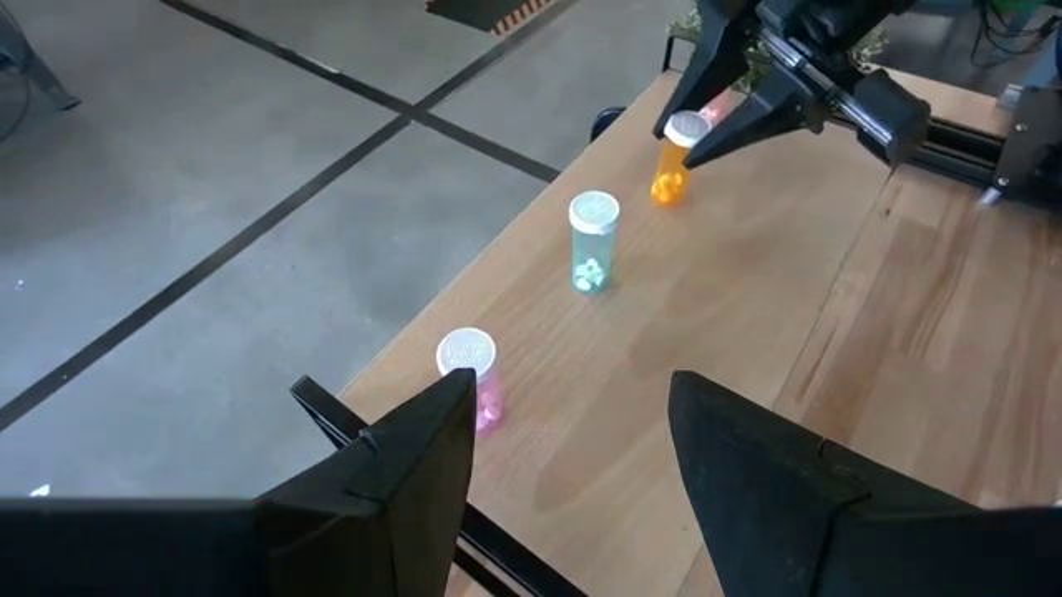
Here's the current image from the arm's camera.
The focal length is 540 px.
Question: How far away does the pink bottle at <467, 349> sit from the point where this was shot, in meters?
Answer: 0.236 m

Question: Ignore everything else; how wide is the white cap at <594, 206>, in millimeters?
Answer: 25 mm

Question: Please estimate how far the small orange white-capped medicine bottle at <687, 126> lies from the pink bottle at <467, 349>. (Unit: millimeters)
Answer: 203 mm

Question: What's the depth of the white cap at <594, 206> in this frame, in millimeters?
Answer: 289 mm

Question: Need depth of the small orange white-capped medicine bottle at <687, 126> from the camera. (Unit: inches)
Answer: 13.0 in

